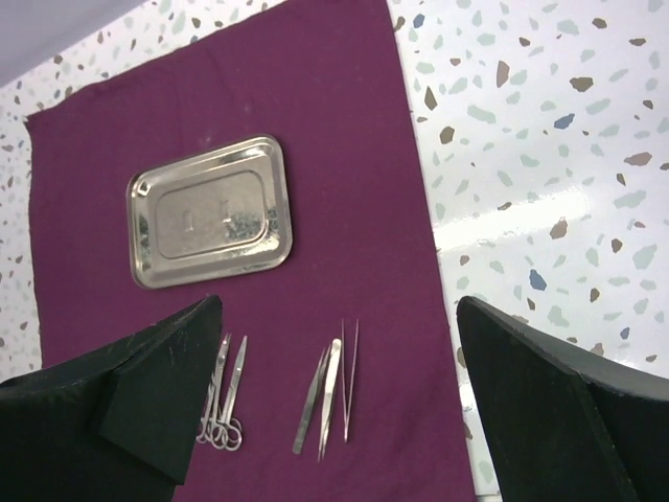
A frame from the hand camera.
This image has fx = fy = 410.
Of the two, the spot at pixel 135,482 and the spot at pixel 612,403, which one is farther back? Between the spot at pixel 612,403 and the spot at pixel 135,482, the one that lies farther from the camera is the spot at pixel 135,482.
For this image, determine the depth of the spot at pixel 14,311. The estimated depth of the spot at pixel 14,311 from the camera is 26 inches.
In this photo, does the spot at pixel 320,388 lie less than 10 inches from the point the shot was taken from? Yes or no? No.
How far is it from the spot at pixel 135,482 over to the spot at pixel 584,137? From the spot at pixel 135,482 to the spot at pixel 584,137 it is 17 inches.
